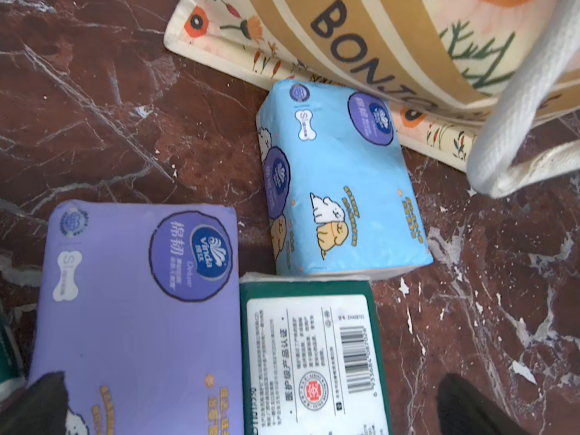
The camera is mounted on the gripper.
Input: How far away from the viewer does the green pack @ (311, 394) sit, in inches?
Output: 7.9 inches.
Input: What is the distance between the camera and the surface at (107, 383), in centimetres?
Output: 15.8 centimetres.
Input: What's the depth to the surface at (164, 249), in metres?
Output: 0.183 metres.
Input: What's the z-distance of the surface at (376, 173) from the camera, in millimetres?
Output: 263 millimetres.
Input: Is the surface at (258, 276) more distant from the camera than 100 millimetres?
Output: Yep.
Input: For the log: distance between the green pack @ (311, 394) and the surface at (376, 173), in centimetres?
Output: 14.1 centimetres.
